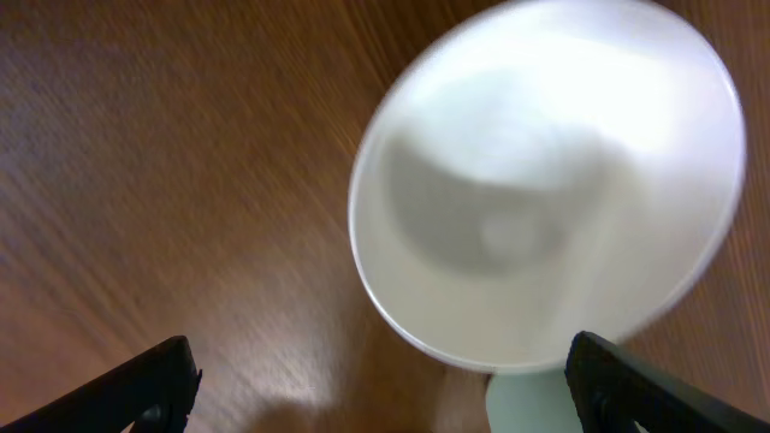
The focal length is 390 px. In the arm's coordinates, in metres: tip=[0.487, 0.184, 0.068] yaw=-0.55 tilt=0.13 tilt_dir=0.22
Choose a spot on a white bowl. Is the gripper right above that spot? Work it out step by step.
White bowl: at (546, 182)
Where the gripper would land: (373, 279)
Gap right in the image ≈ 0.074 m
Gap up in the image ≈ 0.023 m
Image right, in the arm's axes = (cos(yaw), sin(yaw)) = (cos(-0.55), sin(-0.55)) = (0.853, -0.523)
Image up, in the arm's axes = (-sin(yaw), cos(yaw)) = (0.523, 0.853)
Move = gap right * image right + gap up * image up = 0.074 * (0.853, -0.523) + 0.023 * (0.523, 0.853) = (0.075, -0.019) m
Goal = tip + move = (0.487, 0.184) + (0.075, -0.019) = (0.562, 0.165) m
Distance to move = sqrt(0.075^2 + (-0.019)^2) = 0.077 m
Lined up (within 0.02 m)? 0.077 >= 0.02, so no
